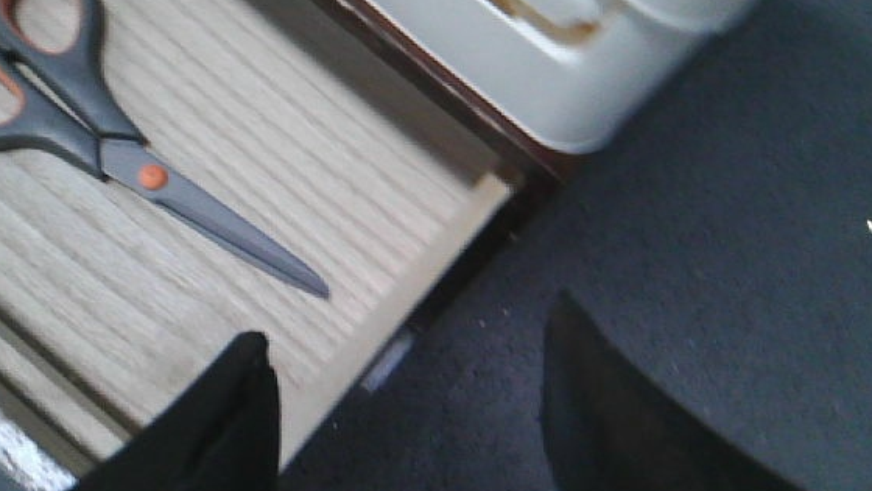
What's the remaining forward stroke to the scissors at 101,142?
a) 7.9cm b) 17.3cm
b
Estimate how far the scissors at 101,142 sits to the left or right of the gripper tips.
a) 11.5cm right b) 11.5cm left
b
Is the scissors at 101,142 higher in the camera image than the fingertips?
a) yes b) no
a
